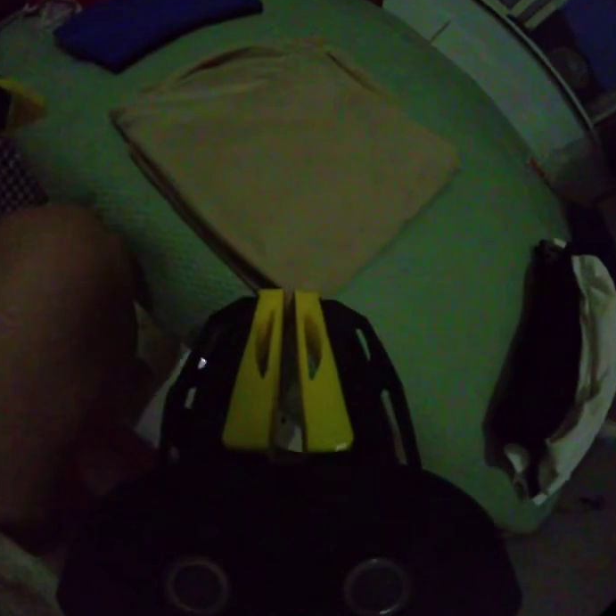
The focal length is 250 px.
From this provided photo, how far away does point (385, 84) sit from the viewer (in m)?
0.37

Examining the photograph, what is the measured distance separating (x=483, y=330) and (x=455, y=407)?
0.12 metres

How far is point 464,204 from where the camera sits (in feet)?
1.17

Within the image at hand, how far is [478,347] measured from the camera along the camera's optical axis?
1.038ft

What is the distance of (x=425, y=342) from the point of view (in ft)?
0.94

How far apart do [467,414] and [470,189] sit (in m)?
0.38

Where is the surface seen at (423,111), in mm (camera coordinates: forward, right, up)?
(390, 242, 397)

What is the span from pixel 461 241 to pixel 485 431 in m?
0.30

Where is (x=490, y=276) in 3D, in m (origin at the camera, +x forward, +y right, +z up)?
(0.348, 0.300, 0.049)

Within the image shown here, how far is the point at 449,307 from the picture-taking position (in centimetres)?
30.6

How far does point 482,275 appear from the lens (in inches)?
13.43

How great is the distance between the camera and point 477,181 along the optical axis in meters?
0.39

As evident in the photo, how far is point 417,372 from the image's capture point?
276 mm

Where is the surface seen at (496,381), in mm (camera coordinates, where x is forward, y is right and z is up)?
(321, 297, -116)

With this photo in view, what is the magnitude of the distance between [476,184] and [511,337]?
28.8 centimetres

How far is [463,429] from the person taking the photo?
0.30m

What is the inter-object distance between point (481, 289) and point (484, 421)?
0.665 feet
